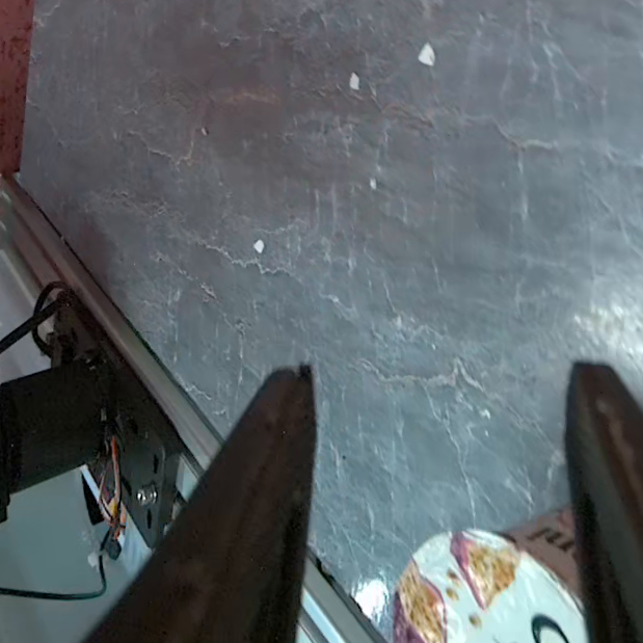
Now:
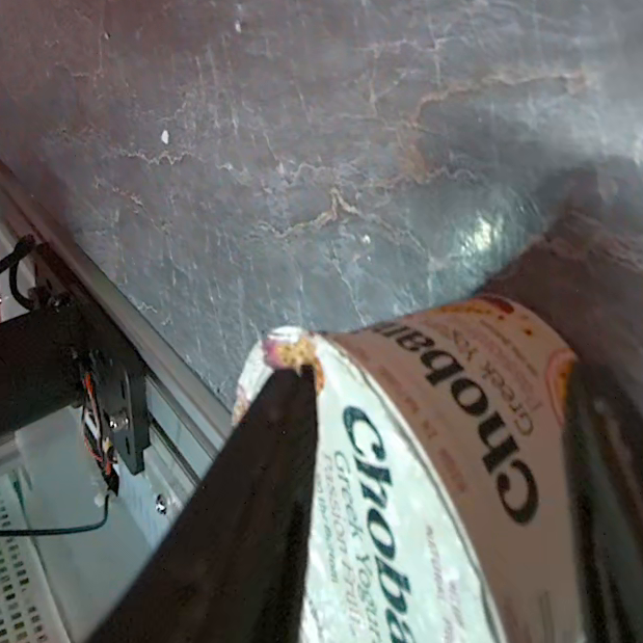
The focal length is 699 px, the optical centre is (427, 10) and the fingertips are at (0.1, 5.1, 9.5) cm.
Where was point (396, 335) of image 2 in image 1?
[556, 541]
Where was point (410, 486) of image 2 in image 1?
out of view
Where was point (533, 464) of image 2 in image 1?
out of view
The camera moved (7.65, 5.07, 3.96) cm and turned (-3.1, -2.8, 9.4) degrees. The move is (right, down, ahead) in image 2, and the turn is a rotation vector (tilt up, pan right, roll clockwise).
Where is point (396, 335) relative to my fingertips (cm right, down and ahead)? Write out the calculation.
In image 1: (556, 541)
Lens distortion: small
With the camera's turn undone = (556, 541) rotated by (3.1, 2.8, -9.4) degrees = (666, 460)
Shift in x = 666 − 396 = 270 px
Pixels from centre = 666 − 427 = 239 px
Depth = (focal length × move right − pixels from centre × move ahead) / shift = (699 × 7.65 − 239 × 3.96) / 270 = (5347.35 − 946.44) / 270 = 4400.91 / 270 = 16.3 cm
Right of the camera ≈ -0.7 cm
Down from the camera ≈ 7.1 cm
Offset = (right, down, depth) − fingertips = (-0.7, 7.1, 16.3) − (0.1, 5.1, 9.5) = (-0.8, 2.0, 6.8) cm
Between the fingers? no
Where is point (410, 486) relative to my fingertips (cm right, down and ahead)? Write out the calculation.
In image 1: out of view, so can't triangulate
Estimated depth ≈ 13.1 cm
Right of the camera ≈ -0.3 cm
Down from the camera ≈ 8.3 cm
Offset = (right, down, depth) − fingertips = (-0.3, 8.3, 13.1) − (0.1, 5.1, 9.5) = (-0.4, 3.2, 3.6) cm
Between the fingers? no
